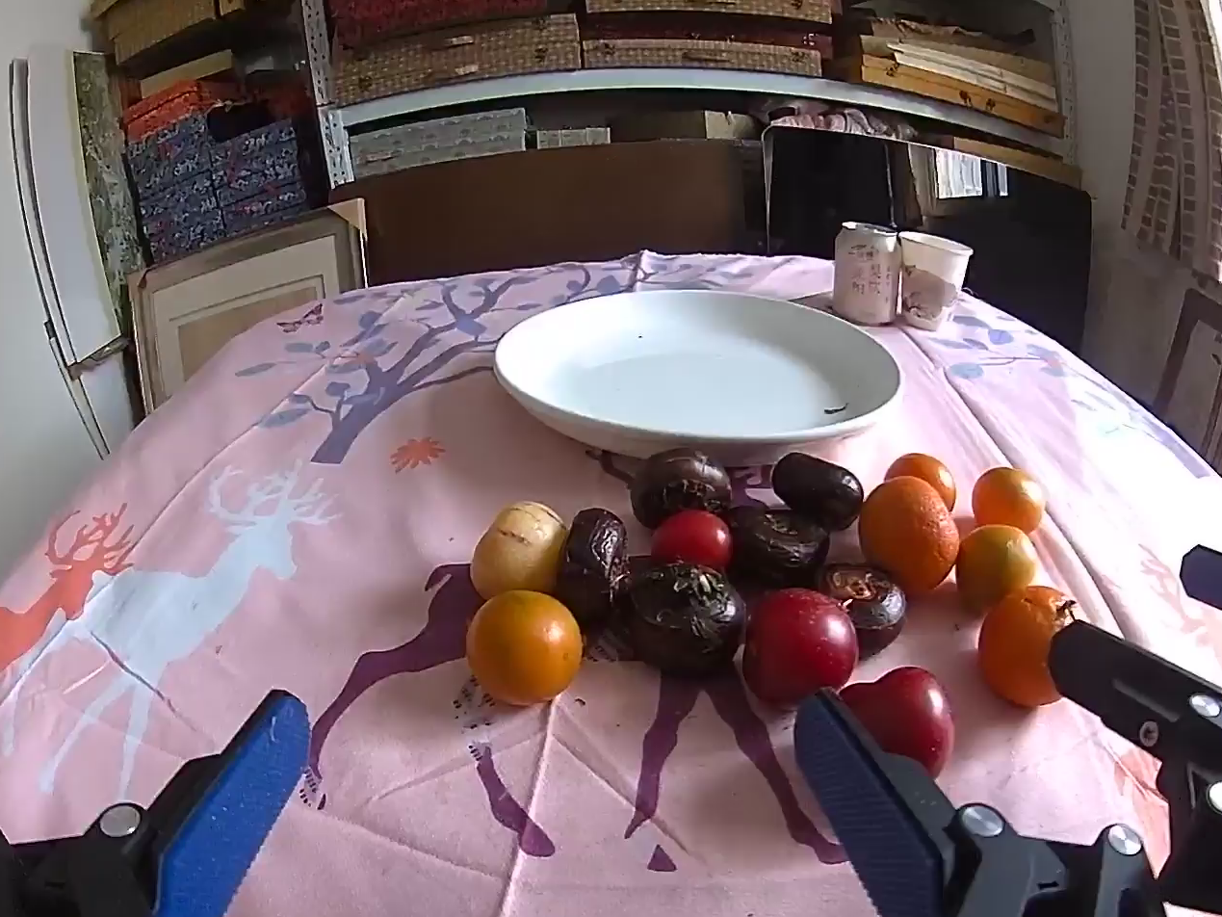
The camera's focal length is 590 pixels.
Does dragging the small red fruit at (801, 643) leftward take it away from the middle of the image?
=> No
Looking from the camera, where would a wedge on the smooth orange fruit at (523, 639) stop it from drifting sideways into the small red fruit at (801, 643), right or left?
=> Right
